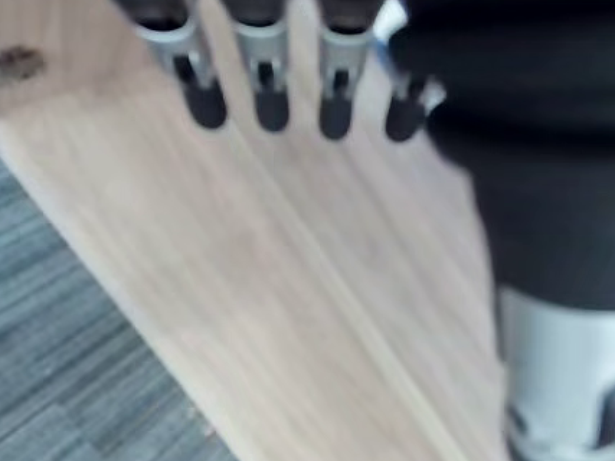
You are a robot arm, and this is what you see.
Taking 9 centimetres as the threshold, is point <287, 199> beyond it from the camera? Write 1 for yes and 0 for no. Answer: 1
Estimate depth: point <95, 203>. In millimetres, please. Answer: 546 millimetres.
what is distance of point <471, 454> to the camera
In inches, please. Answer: 9.0 inches.
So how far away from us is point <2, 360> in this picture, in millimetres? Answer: 521 millimetres.
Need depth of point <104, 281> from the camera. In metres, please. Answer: 0.561 metres.
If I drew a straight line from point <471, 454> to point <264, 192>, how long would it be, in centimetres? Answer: 17.7 centimetres.
